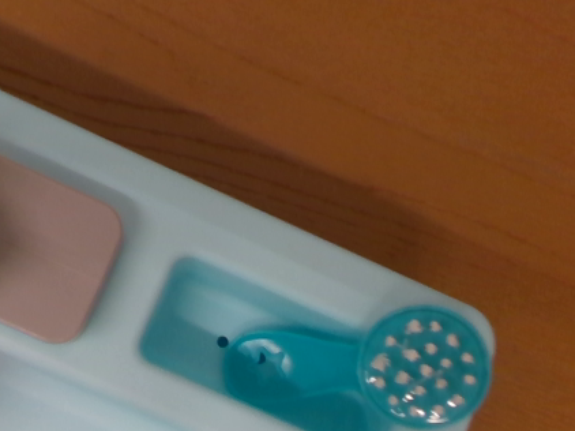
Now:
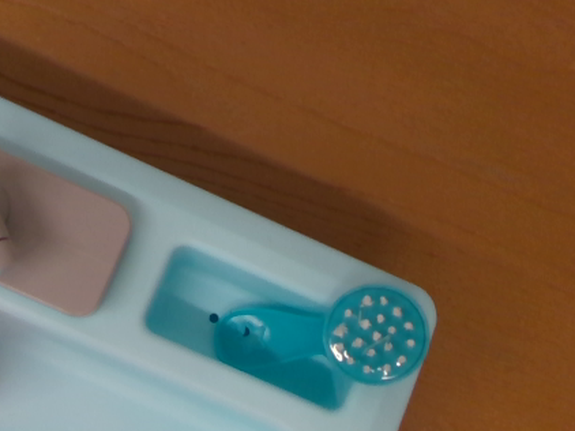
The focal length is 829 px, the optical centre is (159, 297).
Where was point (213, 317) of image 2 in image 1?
[221, 340]
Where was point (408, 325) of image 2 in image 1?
[466, 357]
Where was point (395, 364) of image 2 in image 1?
[449, 405]
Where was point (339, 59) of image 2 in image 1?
[369, 38]
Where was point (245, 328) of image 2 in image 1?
[260, 354]
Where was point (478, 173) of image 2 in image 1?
[529, 172]
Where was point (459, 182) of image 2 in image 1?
[507, 181]
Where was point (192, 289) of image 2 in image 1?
[198, 308]
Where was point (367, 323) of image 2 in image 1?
[414, 354]
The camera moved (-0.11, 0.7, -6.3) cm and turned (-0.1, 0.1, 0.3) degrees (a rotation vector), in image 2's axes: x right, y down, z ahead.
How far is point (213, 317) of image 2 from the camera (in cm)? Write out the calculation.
Same point in image 1: (221, 340)
Lens distortion: small
Corrected for the turn = (221, 340) rotated by (0.1, -0.1, -0.3) degrees = (220, 338)
Parallax in y = 338 - 317 = 21 px
Pixels from centre = 338 - 297 = 41 px
Depth = (focal length · move down - pixels from centre · move ahead) / parallax = (829 · 0.7 - 41 · (-6.3)) / 21 = (580.3 - (-258.3)) / 21 = 838.6 / 21 = 39.9 cm
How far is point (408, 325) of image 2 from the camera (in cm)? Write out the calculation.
Same point in image 1: (466, 357)
Lens distortion: small
Corrected for the turn = (466, 357) rotated by (0.1, -0.1, -0.3) degrees = (465, 354)
Parallax in x = 465 - 408 = 57 px
Pixels from centre = 465 - 159 = 306 px
Depth = (focal length · move right - pixels from centre · move ahead) / parallax = (829 · (-0.11) - 306 · (-6.3)) / 57 = (-91.19 - (-1927.8)) / 57 = 1836.61 / 57 = 32.2 cm
